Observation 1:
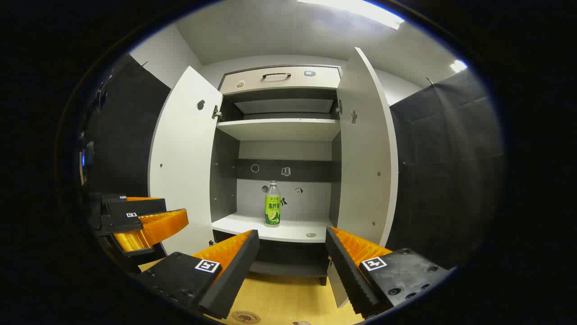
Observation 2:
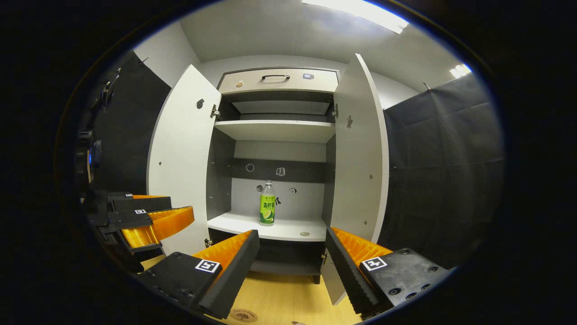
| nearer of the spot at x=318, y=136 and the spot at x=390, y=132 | spot at x=318, y=136 |
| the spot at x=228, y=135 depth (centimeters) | 63 |
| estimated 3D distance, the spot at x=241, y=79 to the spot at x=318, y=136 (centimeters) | 45 |
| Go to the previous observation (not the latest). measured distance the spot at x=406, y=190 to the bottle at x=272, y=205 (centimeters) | 96 |
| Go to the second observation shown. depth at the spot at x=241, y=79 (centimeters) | 50 |
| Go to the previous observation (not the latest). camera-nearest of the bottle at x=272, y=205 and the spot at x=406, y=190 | bottle at x=272, y=205 |
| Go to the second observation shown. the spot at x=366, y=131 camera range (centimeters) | 26 |
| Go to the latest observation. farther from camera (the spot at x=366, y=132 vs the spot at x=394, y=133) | spot at x=394, y=133 |
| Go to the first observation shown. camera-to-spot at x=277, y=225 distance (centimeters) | 53 |
